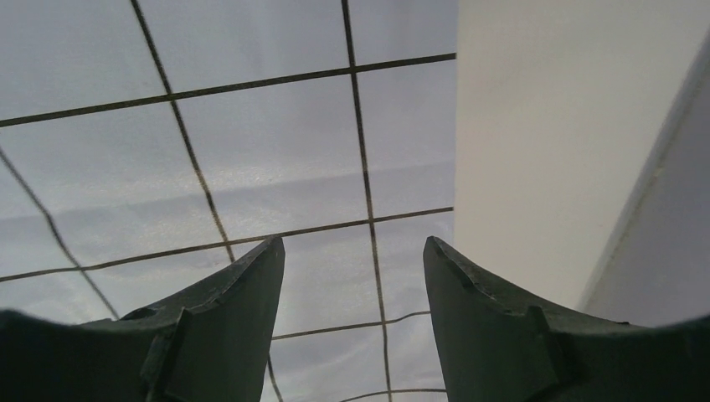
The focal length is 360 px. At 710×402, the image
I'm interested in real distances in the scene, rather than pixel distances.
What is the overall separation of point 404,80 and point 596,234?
16.1cm

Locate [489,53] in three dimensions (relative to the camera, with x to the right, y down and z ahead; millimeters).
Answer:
(59, -66, 161)

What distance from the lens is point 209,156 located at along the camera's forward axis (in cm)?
17.4

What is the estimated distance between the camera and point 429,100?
169mm

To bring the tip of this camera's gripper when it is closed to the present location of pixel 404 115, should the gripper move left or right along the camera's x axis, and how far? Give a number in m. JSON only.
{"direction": "right", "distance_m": 0.024}

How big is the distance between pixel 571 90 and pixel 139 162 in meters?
0.211

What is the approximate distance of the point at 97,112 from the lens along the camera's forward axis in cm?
15.8

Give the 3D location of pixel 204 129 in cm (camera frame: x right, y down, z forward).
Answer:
(-7.1, -3.3, 16.7)

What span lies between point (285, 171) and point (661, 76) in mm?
190

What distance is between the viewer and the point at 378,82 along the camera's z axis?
163mm

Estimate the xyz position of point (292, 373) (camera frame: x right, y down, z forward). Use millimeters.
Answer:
(-48, 128, 266)

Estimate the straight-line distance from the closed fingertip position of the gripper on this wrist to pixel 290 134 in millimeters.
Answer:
62

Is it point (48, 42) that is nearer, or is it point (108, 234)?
point (48, 42)

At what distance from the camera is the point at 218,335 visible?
77 millimetres

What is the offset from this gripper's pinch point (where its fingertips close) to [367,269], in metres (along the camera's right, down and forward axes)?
(0.008, 0.025, 0.072)

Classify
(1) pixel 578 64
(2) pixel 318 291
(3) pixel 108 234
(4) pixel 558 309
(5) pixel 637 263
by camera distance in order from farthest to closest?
1. (5) pixel 637 263
2. (2) pixel 318 291
3. (3) pixel 108 234
4. (1) pixel 578 64
5. (4) pixel 558 309

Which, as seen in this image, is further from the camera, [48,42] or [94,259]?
[94,259]

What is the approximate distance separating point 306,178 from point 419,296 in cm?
11.4

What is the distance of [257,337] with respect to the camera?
4.19 inches

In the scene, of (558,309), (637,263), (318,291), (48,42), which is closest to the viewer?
(558,309)

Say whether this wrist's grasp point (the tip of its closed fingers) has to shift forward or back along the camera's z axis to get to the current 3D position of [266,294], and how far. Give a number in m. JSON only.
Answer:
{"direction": "back", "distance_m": 0.031}

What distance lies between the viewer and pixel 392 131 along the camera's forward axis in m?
0.176

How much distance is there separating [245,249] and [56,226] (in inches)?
3.77

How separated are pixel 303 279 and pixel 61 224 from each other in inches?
5.13

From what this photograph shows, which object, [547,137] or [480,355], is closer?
[480,355]

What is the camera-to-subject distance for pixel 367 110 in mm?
170

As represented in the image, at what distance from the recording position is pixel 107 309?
218 millimetres
